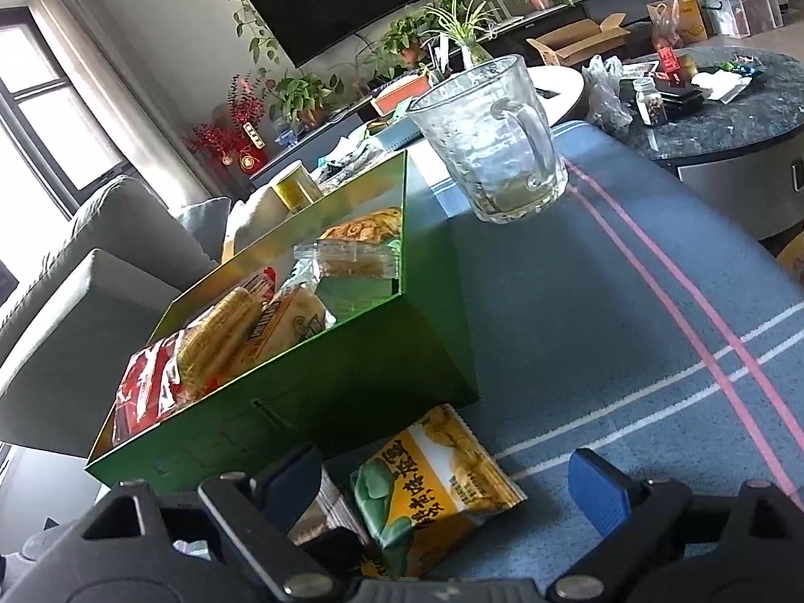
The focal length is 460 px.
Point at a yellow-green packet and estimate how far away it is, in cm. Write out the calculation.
Position in the image: (431, 486)
Endpoints: (369, 534), (484, 449)
Apparent size = sqrt((484 - 369)^2 + (534 - 449)^2) = 143 px
True size: about 5.7 cm
Distance from the camera = focal length * true size / apparent size = 460 * 5.7 / 143 = 18.3 cm
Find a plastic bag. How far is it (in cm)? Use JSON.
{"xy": [606, 111], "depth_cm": 71.6}
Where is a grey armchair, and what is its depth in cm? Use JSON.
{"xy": [52, 357], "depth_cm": 50.6}
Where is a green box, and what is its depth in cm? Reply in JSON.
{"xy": [348, 388], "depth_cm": 20.2}
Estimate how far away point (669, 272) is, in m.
0.204
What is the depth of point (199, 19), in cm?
174.3
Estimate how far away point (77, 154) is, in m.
1.540
